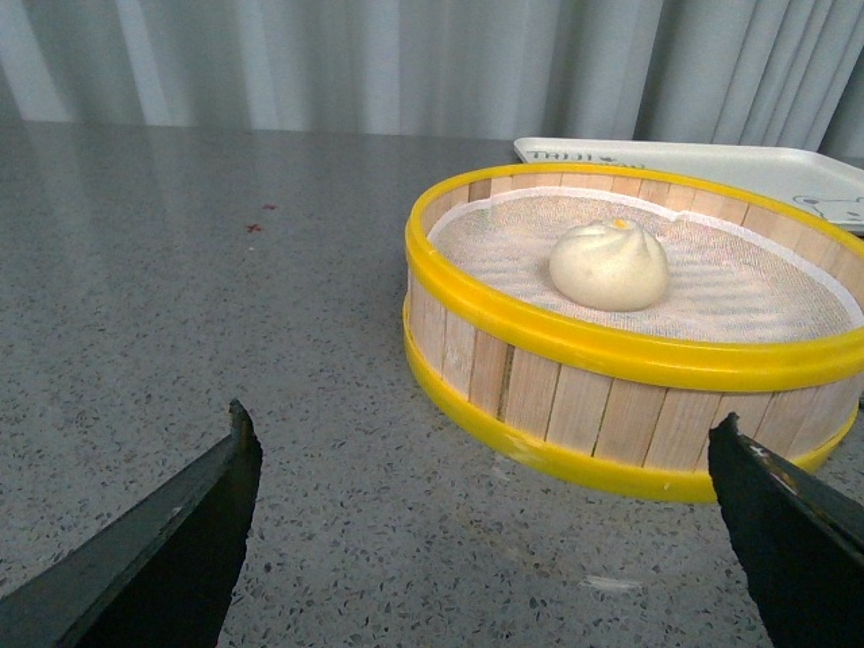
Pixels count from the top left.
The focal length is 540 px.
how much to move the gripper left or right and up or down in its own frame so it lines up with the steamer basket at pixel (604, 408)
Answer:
0.051 meters to the right, 0.046 meters down.
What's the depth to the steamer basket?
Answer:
0.185 meters.
